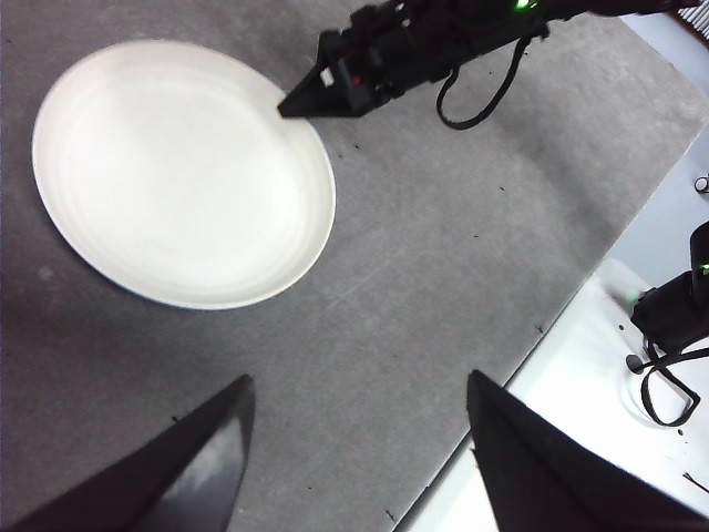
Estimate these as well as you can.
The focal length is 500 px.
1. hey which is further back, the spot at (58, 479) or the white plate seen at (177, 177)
Farther: the white plate seen at (177, 177)
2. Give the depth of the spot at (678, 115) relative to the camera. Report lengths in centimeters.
Looks like 74.8 cm.
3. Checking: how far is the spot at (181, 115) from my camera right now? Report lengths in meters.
Estimated at 0.417 m.
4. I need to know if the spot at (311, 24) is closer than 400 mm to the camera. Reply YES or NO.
NO
